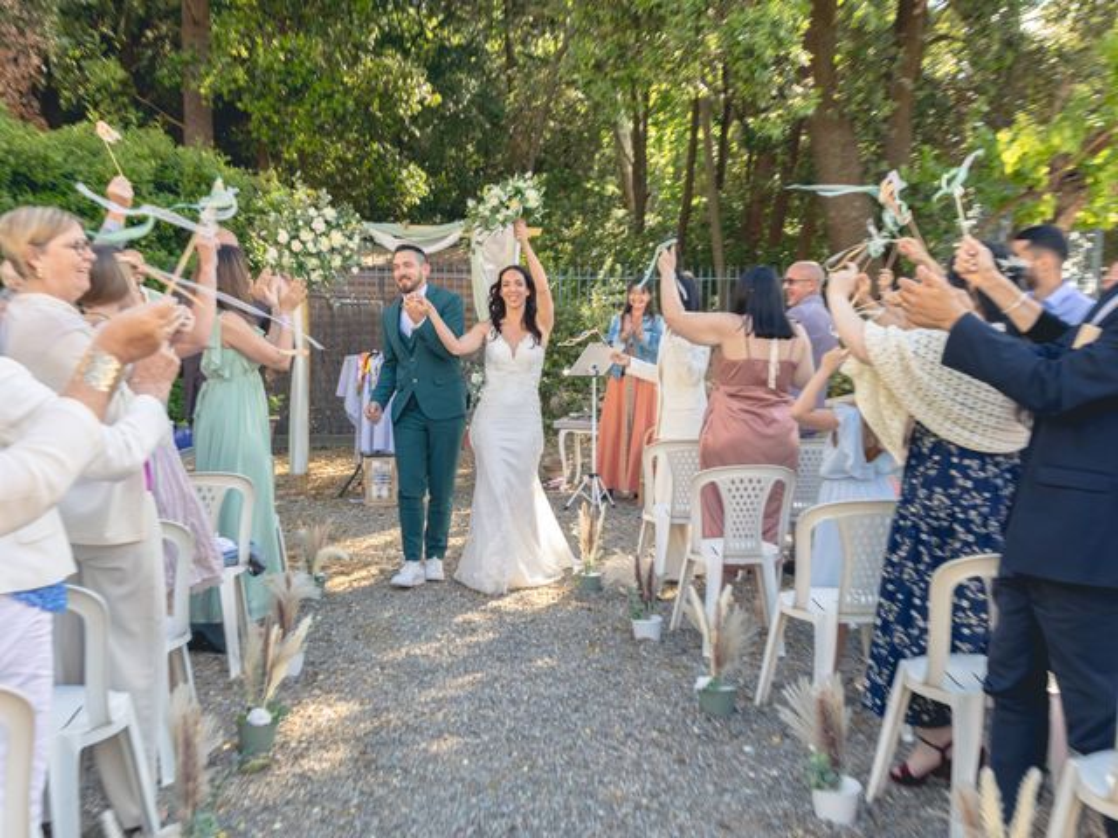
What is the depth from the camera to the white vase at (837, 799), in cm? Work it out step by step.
Opposite edges: (844, 774), (843, 827)
Real size across the view ≈ 17.2 cm
Size in pixels = √((844 - 843)² + (827 - 774)²) = 53 px
Focal length ≈ 930 px
Depth = focal length · real size / size in pixels = 930 · 17.2 / 53 = 301.8 cm
